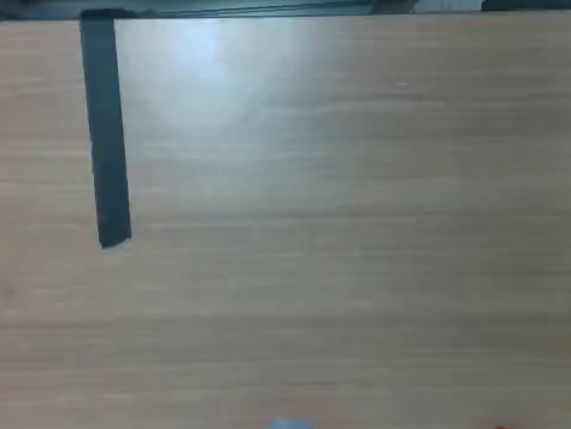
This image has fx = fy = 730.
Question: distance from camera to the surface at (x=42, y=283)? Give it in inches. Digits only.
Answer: 21.5

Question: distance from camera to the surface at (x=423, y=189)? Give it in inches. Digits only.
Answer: 20.6

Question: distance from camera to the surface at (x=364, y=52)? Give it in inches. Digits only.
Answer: 20.1

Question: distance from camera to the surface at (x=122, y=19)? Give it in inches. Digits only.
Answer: 20.4

